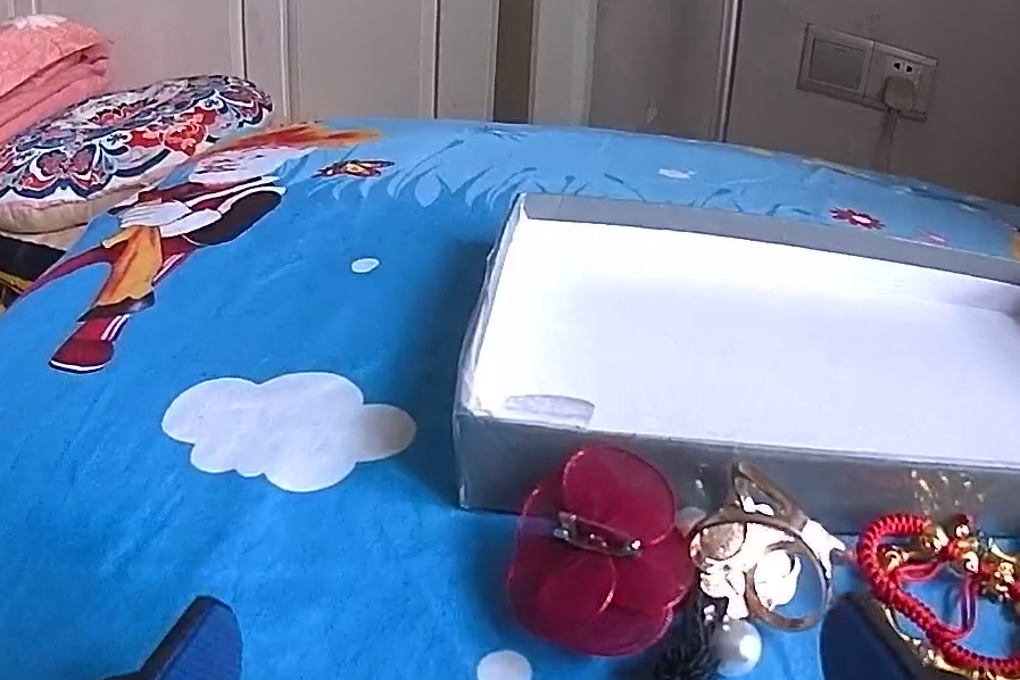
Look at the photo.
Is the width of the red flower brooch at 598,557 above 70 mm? no
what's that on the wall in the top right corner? a power socket with a plug in it
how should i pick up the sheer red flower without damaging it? gently, by the metal pin, without crushing the petals
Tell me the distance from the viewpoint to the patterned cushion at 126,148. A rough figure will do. 573 mm
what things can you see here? open box, red flower pin, jewelry, red braided bracelet, cushion, wall socket
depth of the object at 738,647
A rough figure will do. 150 mm
